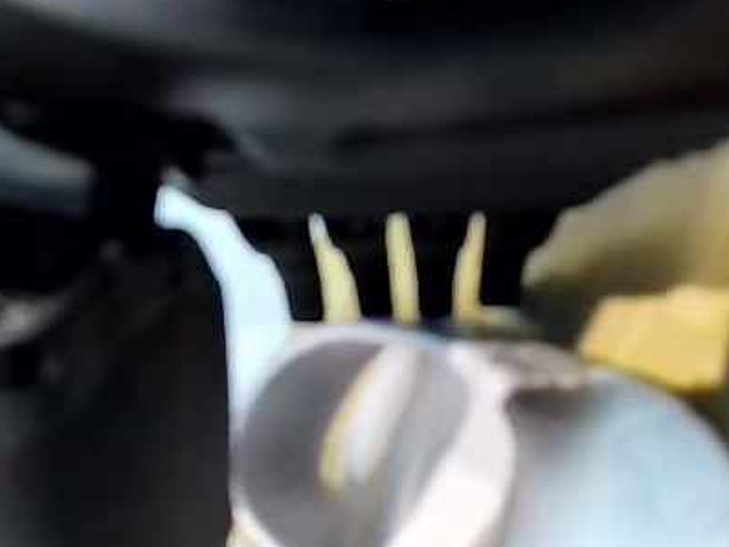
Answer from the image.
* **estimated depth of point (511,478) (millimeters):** 107
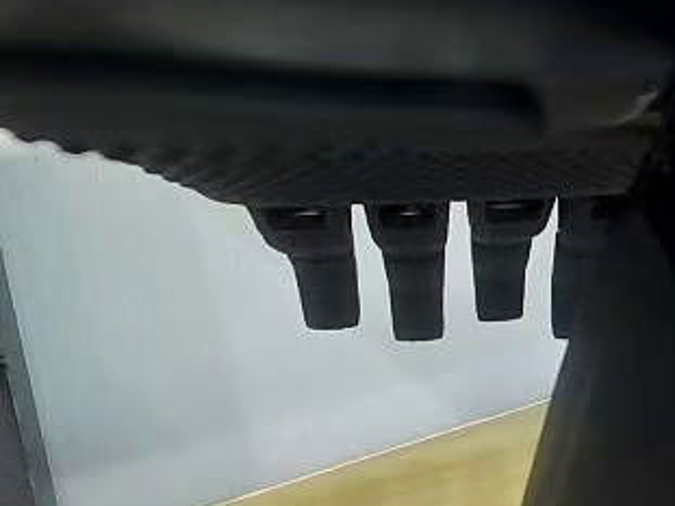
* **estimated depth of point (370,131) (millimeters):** 61
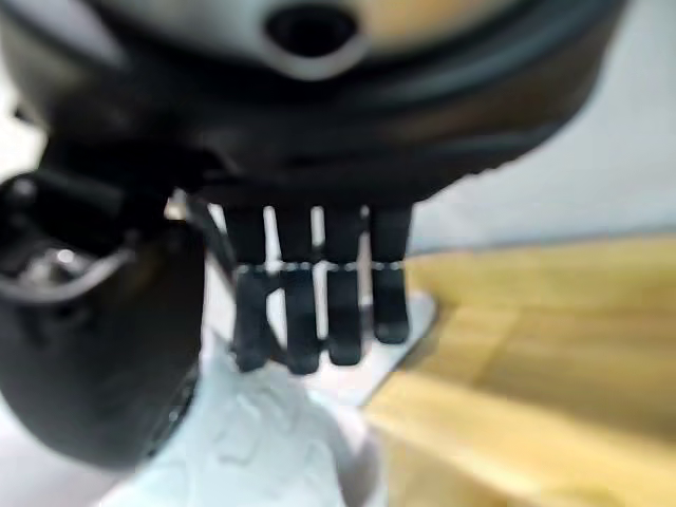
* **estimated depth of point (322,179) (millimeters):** 66
